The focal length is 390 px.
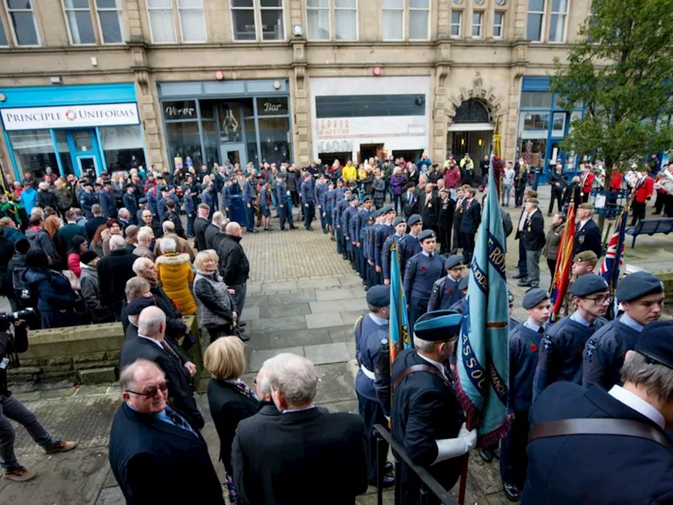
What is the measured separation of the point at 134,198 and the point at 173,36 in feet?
30.7

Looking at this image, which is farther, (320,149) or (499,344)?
(320,149)

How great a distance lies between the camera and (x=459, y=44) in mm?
19805

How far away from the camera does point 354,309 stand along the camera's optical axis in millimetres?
7664

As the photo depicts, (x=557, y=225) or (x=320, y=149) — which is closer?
(x=557, y=225)

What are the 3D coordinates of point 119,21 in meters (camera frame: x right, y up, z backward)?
(-10.12, 10.77, -18.32)

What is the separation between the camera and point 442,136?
69.8 ft

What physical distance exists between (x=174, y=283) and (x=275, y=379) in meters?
4.04

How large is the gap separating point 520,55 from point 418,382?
2250 centimetres

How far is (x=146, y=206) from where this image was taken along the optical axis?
12.5m

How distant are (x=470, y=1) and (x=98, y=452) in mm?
23085

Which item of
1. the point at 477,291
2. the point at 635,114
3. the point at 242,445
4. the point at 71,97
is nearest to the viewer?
the point at 242,445

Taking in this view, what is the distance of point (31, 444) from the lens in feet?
14.5

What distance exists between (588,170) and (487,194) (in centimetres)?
1181

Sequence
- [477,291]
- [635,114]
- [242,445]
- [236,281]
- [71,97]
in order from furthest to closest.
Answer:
[71,97] > [635,114] > [236,281] > [477,291] > [242,445]

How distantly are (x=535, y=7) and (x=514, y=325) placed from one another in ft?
74.7

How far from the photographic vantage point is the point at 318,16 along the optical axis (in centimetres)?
1925

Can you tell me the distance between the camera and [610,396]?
68.0 inches

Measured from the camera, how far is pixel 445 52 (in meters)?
19.6

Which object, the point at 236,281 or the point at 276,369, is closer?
the point at 276,369

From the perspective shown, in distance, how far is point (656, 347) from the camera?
5.78 feet

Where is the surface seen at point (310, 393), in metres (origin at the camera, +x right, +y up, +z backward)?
(-0.15, -0.81, -2.25)

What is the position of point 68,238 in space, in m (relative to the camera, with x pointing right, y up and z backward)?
(-5.37, 0.27, -7.87)
